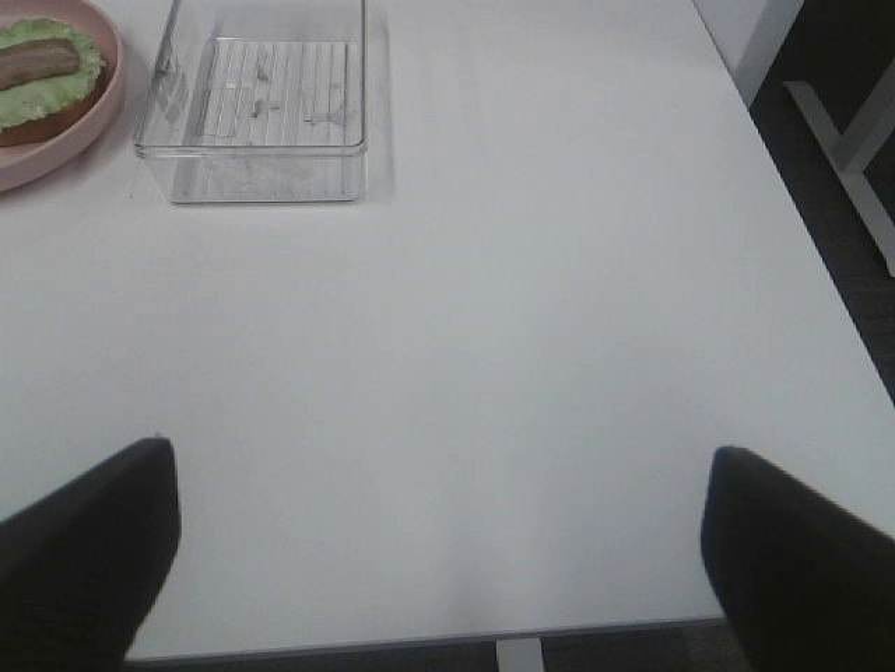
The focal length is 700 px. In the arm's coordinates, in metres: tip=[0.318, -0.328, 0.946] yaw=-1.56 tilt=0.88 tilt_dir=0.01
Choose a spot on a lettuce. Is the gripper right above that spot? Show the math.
Lettuce: pixel (38, 98)
Where the gripper would land: (434, 625)
Offset right in the picture ≈ -0.252 m
Offset up in the picture ≈ 0.305 m
Picture right, in the arm's axes = (cos(yaw), sin(yaw)) = (cos(-1.56), sin(-1.56)) = (0.011, -1.000)
Picture up, in the arm's axes = (-sin(yaw), cos(yaw)) = (1.000, 0.011)
Move = offset right × picture right + offset up × picture up = -0.252 × (0.011, -1.000) + 0.305 × (1.000, 0.011) = (0.302, 0.255) m
Goal = tip + move = (0.318, -0.328) + (0.302, 0.255) = (0.620, -0.073) m
Length of the move = √(0.302² + 0.255²) = 0.395 m
Lined up (within 0.02 m)? 0.395 ≥ 0.02, so no
